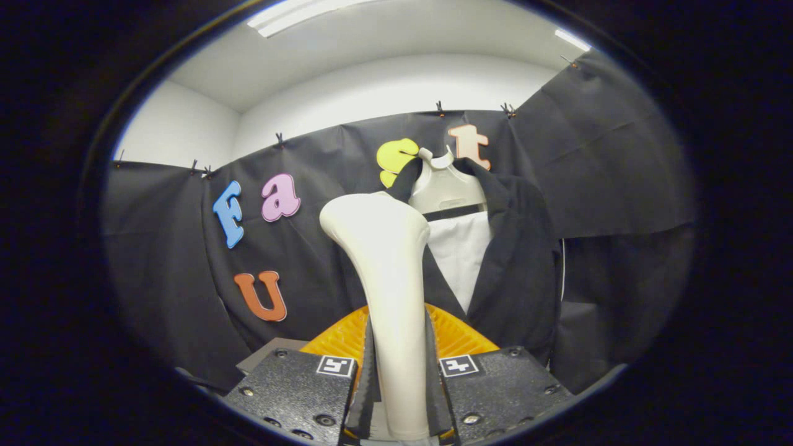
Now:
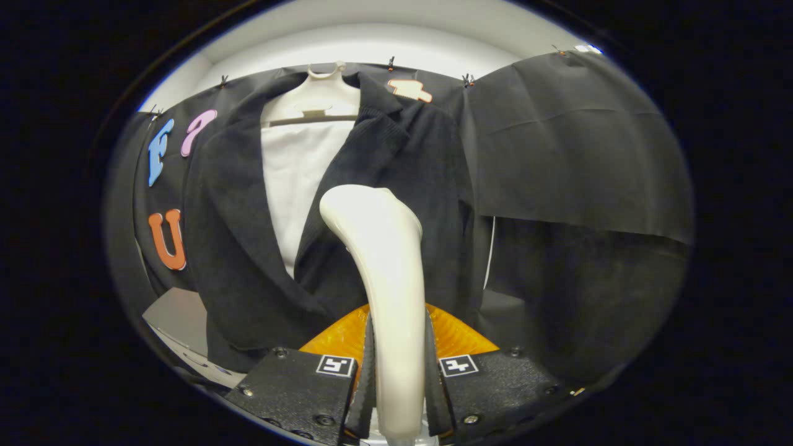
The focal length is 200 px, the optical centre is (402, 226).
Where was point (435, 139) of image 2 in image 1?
[535, 214]
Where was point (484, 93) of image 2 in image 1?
[529, 124]
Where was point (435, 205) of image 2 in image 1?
[542, 260]
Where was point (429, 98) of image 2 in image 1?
[485, 140]
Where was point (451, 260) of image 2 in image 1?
[553, 290]
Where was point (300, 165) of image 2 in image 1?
[464, 251]
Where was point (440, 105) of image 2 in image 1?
[496, 145]
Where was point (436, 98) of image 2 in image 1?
[490, 138]
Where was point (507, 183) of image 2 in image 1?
[570, 209]
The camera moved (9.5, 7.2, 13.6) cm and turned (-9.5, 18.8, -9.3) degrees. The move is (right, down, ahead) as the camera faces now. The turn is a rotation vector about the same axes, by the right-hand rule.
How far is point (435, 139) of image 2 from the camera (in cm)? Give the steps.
In image 1: (535, 214)
Lens distortion: too large to triangulate
Estimated depth: about 22.1 cm
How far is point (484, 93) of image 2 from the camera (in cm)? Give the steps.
In image 1: (529, 124)
Lens distortion: too large to triangulate
Estimated depth: about 61.4 cm
